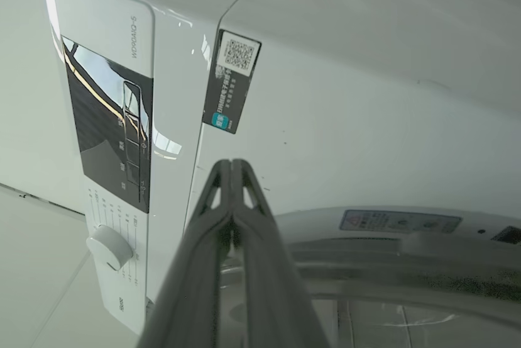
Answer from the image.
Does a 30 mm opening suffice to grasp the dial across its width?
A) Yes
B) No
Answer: B
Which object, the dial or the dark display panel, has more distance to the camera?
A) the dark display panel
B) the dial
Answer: B
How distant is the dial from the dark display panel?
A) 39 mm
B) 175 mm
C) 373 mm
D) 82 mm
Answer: B
